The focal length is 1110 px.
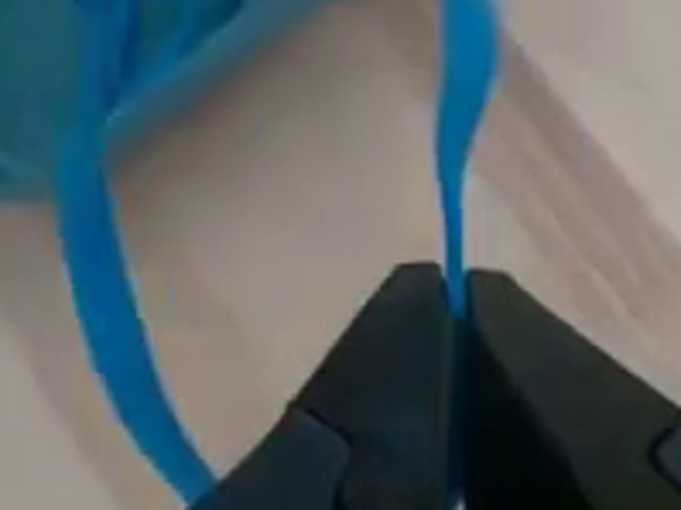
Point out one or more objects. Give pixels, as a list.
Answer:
- blue rubber band (463, 63)

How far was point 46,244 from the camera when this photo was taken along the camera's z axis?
0.278 meters

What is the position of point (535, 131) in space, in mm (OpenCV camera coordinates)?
(45, -29, 256)

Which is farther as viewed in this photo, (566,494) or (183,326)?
(183,326)

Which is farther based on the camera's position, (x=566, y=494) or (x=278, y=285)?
(x=278, y=285)

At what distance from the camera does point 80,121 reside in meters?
0.272

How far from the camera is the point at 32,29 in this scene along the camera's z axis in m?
0.280

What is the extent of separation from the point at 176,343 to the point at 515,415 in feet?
0.638

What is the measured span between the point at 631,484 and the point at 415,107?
201 millimetres

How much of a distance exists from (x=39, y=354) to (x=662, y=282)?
0.149m

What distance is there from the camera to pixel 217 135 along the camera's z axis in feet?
0.888

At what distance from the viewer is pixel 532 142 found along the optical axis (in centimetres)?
25.6

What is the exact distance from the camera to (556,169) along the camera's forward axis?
10.01 inches

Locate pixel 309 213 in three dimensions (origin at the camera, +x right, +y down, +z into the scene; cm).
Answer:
(-0.7, -1.0, 26.5)

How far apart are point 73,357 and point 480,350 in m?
0.201

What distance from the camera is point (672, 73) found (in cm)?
25.1

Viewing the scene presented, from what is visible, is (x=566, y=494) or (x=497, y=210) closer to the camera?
(x=566, y=494)

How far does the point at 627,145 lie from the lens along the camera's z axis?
25.1cm
